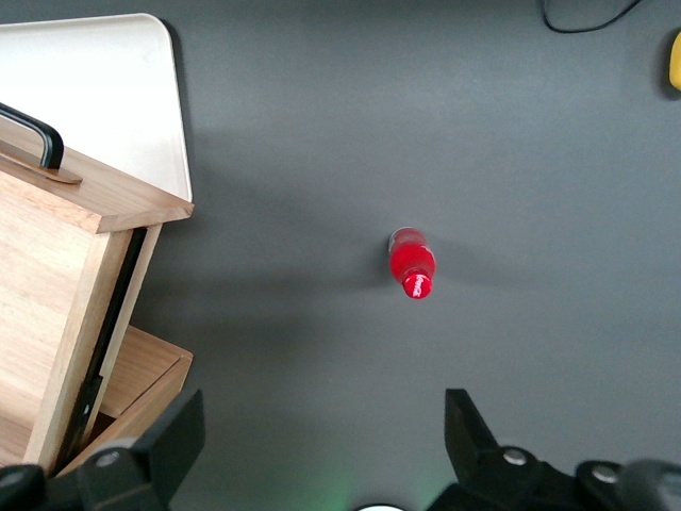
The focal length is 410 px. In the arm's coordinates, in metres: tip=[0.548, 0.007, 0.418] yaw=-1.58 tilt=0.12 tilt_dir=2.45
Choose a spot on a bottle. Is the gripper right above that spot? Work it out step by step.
Bottle: at (412, 264)
Going straight down, the gripper lands at: (363, 225)
Error right in the picture ≈ 0.056 m
Error up in the picture ≈ -0.017 m
Picture right, in the arm's axes = (cos(yaw), sin(yaw)) = (cos(-1.58), sin(-1.58)) = (-0.009, -1.000)
Picture up, in the arm's axes = (-sin(yaw), cos(yaw)) = (1.000, -0.009)
Move = error right × picture right + error up × picture up = 0.056 × (-0.009, -1.000) + (-0.017) × (1.000, -0.009) = (-0.018, -0.056) m
Goal = tip + move = (0.548, 0.007) + (-0.018, -0.056) = (0.530, -0.049) m
Distance to move = √((-0.018)² + (-0.056)²) = 0.059 m
Lined up (within 0.02 m)? 0.059 ≥ 0.02, so no
